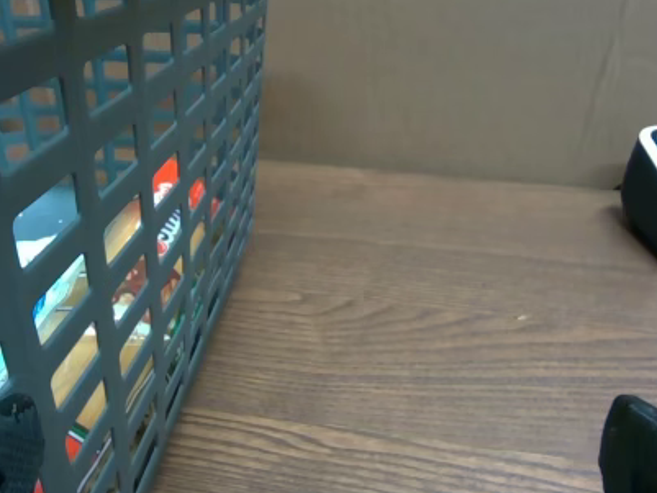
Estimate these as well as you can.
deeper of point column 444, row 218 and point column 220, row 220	point column 444, row 218
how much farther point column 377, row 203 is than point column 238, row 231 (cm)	17.5
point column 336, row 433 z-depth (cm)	30.2
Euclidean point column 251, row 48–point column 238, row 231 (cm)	12.6
